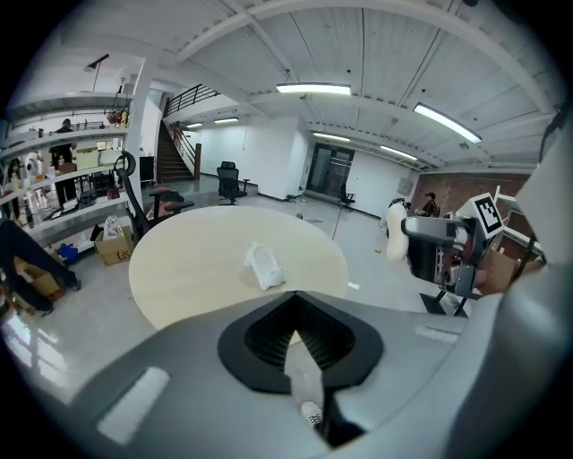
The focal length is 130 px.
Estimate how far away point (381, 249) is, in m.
2.608
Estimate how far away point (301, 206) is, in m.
4.394
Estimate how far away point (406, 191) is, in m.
4.456
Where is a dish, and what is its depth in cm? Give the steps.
Pixel: (265, 267)
Edge pixels: (254, 271), (275, 258)
Apparent span = sqrt((275 - 254)**2 + (271 - 258)**2) = 25 px
Real span ~ 7.6 cm
Depth = focal length * real span / apparent span = 130 * 7.6 / 25 = 39.5 cm
